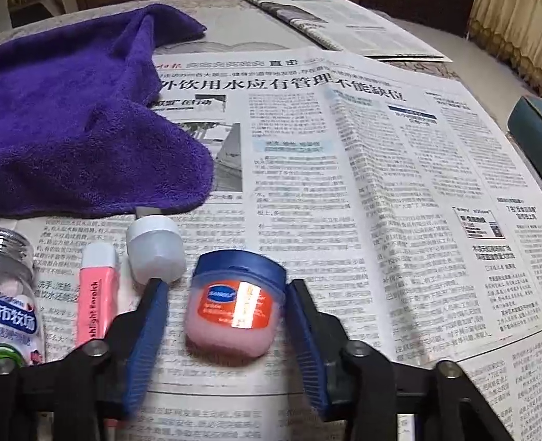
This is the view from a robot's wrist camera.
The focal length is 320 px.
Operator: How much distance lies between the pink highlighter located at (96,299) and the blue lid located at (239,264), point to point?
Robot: around 5.7cm
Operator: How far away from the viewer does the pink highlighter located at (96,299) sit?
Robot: around 10.6cm
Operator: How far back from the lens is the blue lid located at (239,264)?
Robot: around 11.1cm
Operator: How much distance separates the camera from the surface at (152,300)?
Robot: around 9.7cm
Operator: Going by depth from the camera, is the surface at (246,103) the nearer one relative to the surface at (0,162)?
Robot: no
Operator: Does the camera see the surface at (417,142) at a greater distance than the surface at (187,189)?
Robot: yes
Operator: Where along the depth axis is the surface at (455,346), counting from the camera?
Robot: around 11.6cm
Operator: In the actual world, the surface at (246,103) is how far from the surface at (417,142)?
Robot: around 12.4cm
